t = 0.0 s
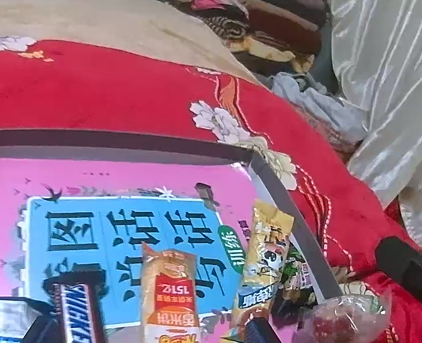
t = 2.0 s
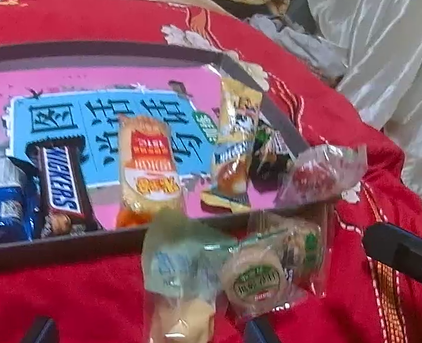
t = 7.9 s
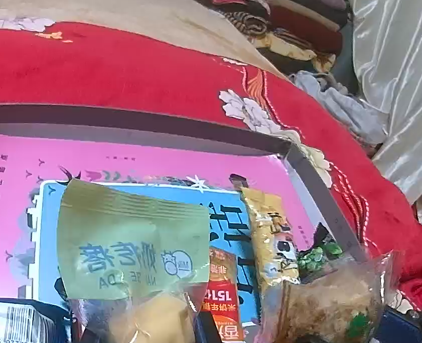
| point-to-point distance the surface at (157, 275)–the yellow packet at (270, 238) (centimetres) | 9.0 |
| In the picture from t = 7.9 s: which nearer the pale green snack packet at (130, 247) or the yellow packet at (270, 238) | pale green snack packet |
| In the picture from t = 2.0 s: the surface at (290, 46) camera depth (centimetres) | 139.3 |
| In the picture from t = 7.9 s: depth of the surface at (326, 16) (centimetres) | 160.5 |
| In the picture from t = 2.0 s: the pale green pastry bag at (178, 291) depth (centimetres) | 13.6 |
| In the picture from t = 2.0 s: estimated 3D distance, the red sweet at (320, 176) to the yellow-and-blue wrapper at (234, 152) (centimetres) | 6.3 |
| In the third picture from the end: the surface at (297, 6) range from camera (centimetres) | 163.2 |
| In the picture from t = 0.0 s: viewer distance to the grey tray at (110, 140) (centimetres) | 28.2 |
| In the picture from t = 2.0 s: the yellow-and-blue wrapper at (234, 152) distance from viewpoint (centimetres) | 22.1 |
